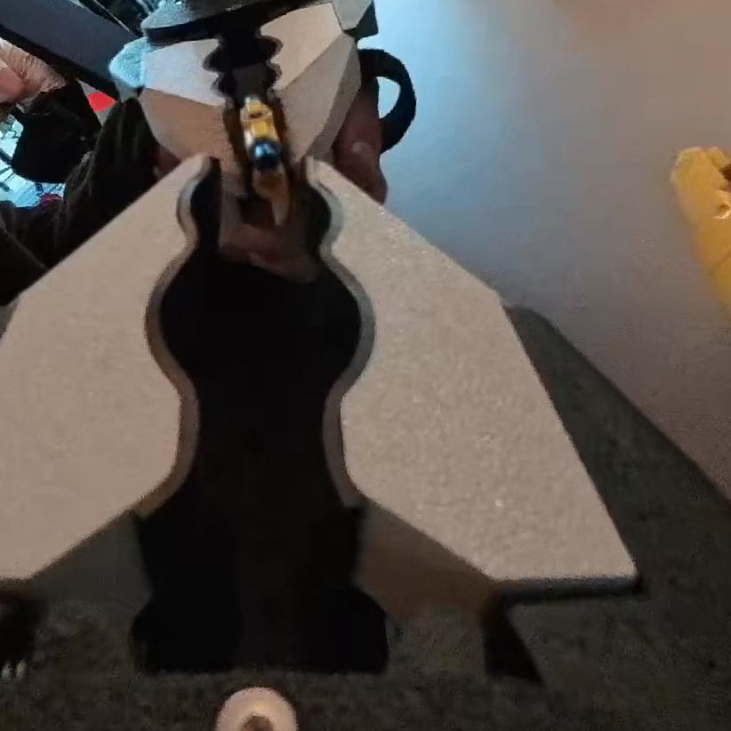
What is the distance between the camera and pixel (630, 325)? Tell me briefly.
About 22.9 centimetres from the camera.

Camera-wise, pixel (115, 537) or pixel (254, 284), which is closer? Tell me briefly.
Pixel (115, 537) is nearer the lens.

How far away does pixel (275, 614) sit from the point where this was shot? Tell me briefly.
The camera is 22.2 centimetres from pixel (275, 614).

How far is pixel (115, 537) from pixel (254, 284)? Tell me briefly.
Roughly 29.4 centimetres.

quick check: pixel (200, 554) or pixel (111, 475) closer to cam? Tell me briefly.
It looks like pixel (111, 475) is nearer.

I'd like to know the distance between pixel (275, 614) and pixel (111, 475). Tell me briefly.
Straight line: 16.1 centimetres.

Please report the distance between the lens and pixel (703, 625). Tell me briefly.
I'd say 6.9 centimetres.

